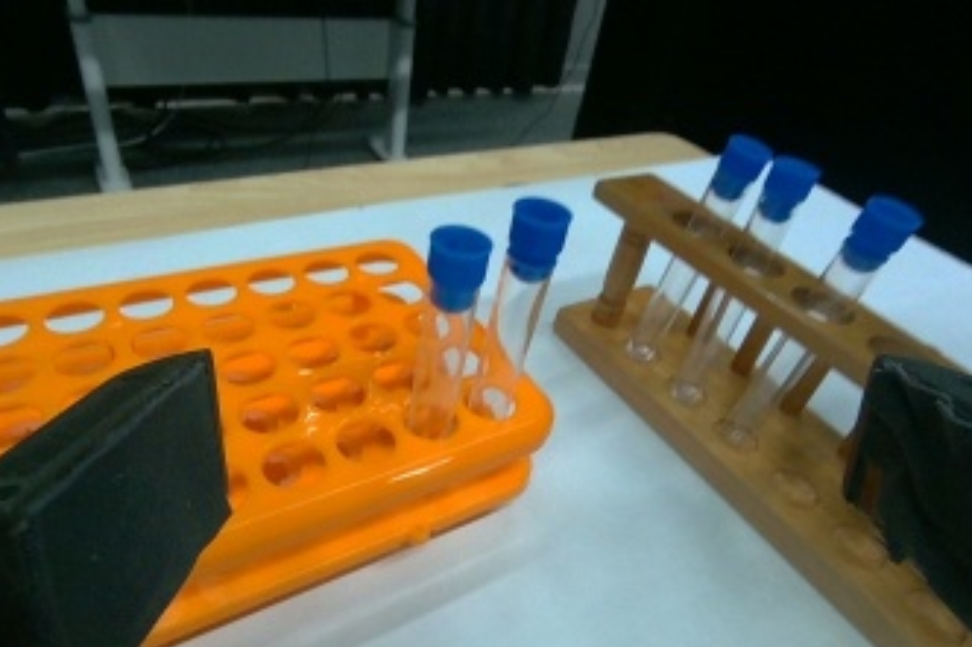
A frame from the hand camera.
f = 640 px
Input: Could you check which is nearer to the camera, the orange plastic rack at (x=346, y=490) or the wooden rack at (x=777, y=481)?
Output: the orange plastic rack
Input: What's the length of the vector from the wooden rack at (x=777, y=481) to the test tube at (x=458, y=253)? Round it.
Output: around 17 centimeters
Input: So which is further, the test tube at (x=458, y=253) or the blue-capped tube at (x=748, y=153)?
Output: the blue-capped tube
